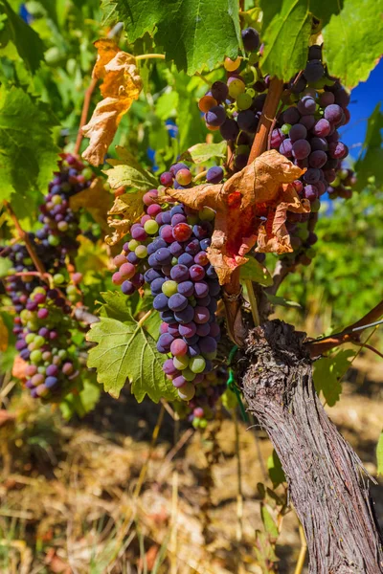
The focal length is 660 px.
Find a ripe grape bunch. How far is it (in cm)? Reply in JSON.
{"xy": [176, 281], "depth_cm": 52.3}
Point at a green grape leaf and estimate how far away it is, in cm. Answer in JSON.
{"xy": [127, 360], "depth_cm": 58.7}
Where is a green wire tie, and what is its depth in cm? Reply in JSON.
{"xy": [234, 385], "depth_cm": 63.5}
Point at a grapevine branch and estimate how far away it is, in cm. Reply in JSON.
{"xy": [255, 152], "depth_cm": 52.4}
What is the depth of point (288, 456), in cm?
50.7
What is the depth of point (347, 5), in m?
0.47
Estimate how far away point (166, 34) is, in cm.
52.1
